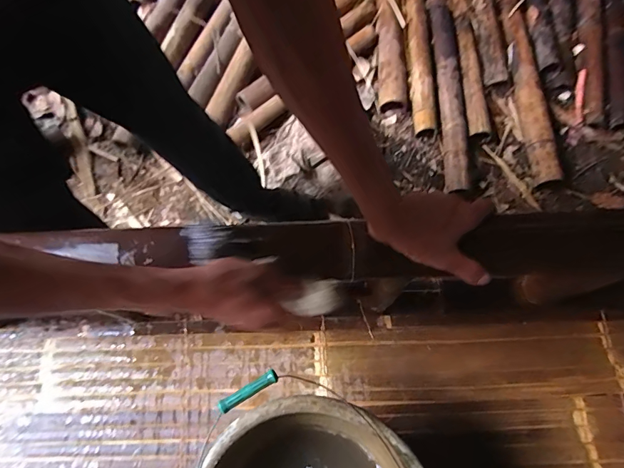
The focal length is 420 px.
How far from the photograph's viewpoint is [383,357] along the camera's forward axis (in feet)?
2.20

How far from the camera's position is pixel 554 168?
1.15m

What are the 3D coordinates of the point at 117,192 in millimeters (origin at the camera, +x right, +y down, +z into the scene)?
(-571, -117, 1249)

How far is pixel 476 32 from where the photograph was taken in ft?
4.45

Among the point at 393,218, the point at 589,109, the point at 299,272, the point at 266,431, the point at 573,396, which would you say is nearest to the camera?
the point at 393,218

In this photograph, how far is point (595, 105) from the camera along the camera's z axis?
124.8 cm

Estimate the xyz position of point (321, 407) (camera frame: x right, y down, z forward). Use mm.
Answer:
(12, 202, 472)

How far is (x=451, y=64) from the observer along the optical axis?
1.27 m

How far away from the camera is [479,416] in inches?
24.78

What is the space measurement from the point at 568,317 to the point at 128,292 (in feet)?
2.16

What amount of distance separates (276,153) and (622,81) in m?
1.05

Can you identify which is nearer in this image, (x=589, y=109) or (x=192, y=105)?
(x=192, y=105)

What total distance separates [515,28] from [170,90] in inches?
45.64

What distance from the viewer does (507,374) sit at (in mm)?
648

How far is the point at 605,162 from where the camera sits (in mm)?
1216

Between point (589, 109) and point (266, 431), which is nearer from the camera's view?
point (266, 431)

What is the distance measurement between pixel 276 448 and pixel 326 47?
1.570 ft

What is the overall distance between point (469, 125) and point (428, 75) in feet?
0.66

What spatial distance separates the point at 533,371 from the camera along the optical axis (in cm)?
64.6

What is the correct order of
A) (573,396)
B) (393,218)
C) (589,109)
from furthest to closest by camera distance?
1. (589,109)
2. (573,396)
3. (393,218)

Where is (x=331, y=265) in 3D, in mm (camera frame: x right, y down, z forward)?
(20, 35, 436)

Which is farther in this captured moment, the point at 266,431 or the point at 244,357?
the point at 244,357

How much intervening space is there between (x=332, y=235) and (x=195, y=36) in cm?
120.9
